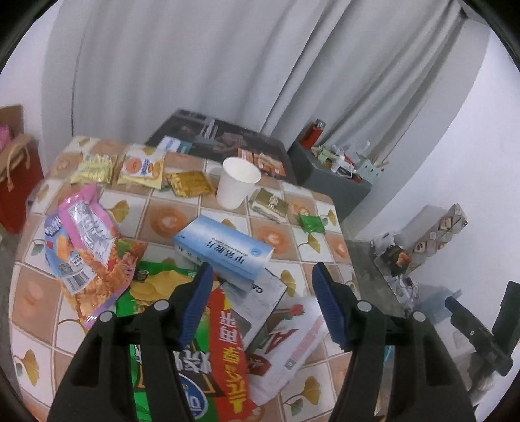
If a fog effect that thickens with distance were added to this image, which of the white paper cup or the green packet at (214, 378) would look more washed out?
the white paper cup
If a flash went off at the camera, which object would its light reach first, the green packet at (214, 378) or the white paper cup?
the green packet
